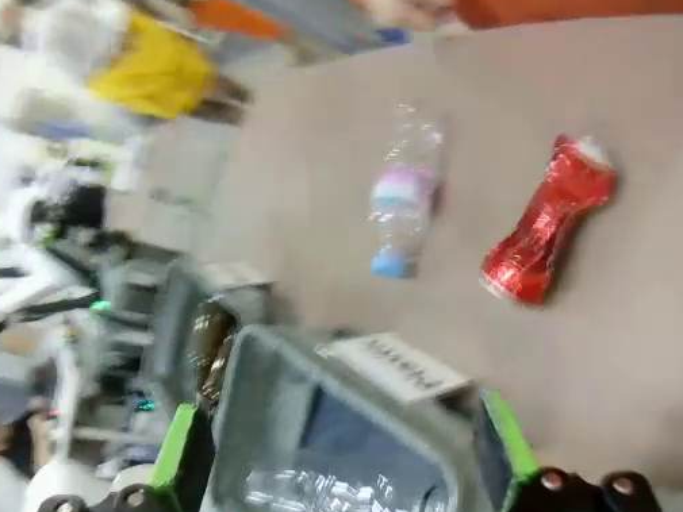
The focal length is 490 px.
<question>How far is pixel (495, 426) away from the red can at (551, 223)?
A: 54 mm
B: 240 mm
C: 25 mm
D: 114 mm</question>
<answer>B</answer>
<question>Measure the straight-line distance from pixel (256, 439) to pixel (303, 495).
A: 82 mm
B: 143 mm</question>
<answer>A</answer>
<question>Given pixel (115, 76) and pixel (303, 495), return the one closer to the camera.
A: pixel (303, 495)
B: pixel (115, 76)</question>
<answer>A</answer>
<question>The red can at (551, 223) — depth?
A: 538 mm
B: 320 mm
C: 190 mm</question>
<answer>B</answer>
<question>Measure how far pixel (601, 369) and pixel (547, 151) are from each other.
A: 183 mm
B: 125 mm
C: 58 mm
D: 85 mm</question>
<answer>A</answer>
<question>What distance is pixel (495, 426) from the camera at?
A: 62 mm
B: 115 mm</question>
<answer>B</answer>
<question>How far apart are pixel (536, 143) and pixel (115, 76) in real space, point to point?
A: 2064 mm
B: 978 mm
C: 1421 mm
D: 2999 mm</question>
<answer>A</answer>
<question>For this image, determine the depth of pixel (256, 439).
A: 1723 mm
B: 1152 mm
C: 514 mm
D: 769 mm</question>
<answer>C</answer>
